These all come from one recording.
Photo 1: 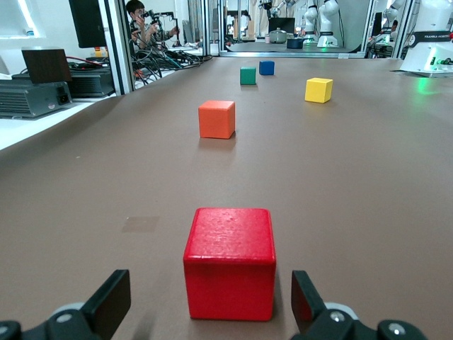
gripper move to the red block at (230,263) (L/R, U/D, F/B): 11 millimetres to the right, 18 millimetres up, 21 millimetres back.
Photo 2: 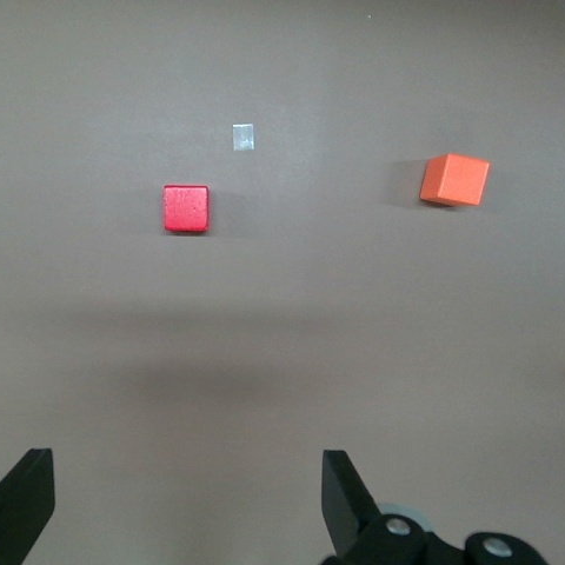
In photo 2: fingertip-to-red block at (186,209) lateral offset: 25 millimetres to the left.
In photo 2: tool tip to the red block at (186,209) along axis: 345 millimetres.
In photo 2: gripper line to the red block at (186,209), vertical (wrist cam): 118 millimetres up.
